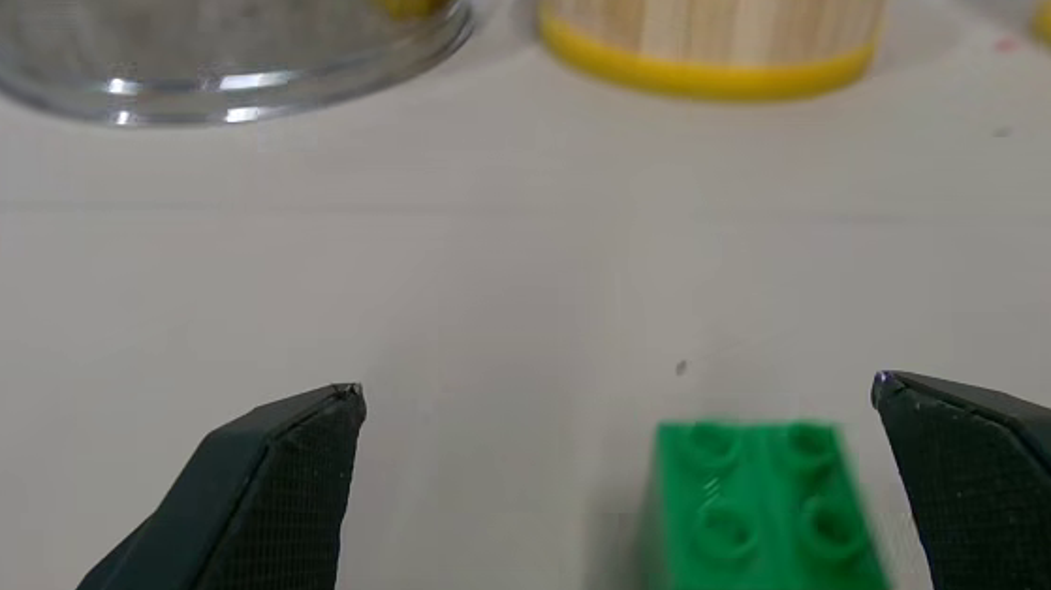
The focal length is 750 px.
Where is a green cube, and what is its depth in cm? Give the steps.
Pixel: (764, 557)
Edge pixels: (659, 558), (883, 563)
Size in the image = sqrt((883 - 659)^2 + (563 - 558)^2) = 224 px
True size: about 3.1 cm
Distance = focal length * true size / size in the image = 750 * 3.1 / 224 = 10.4 cm
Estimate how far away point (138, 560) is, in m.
0.061
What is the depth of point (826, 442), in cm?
11.6
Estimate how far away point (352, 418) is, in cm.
10.0
